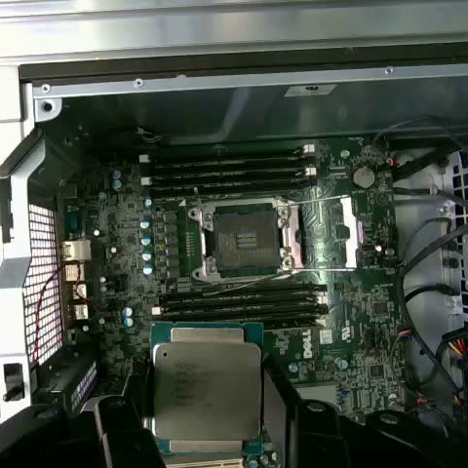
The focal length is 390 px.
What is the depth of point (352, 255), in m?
0.302
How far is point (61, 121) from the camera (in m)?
0.241
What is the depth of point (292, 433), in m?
0.099
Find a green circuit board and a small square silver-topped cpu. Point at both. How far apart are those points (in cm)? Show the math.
Green circuit board: at (334, 356), depth ≈ 35.4 cm
Small square silver-topped cpu: at (209, 382), depth ≈ 14.5 cm
Offset in the image plane ≈ 14.0 cm
Depth offset = 35.4 - 14.5 = 20.9 cm
Straight-line distance = √(offset in the image plane² + depth offset²) = √(14.0² + 20.9²) = 25.2 cm
